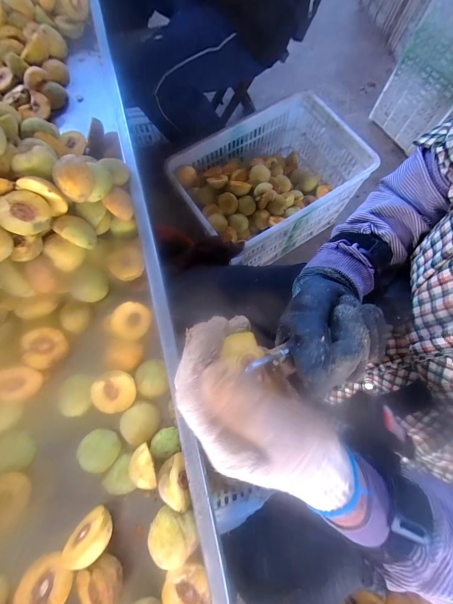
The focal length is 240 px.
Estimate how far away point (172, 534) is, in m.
0.287
